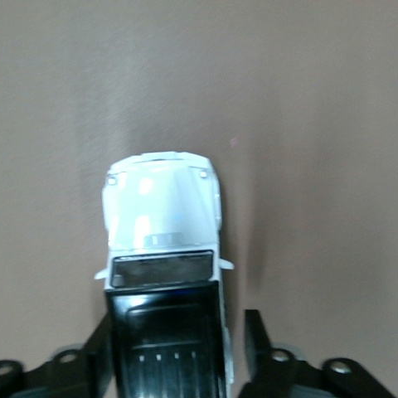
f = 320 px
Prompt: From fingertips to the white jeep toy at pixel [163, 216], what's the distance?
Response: approximately 59 millimetres

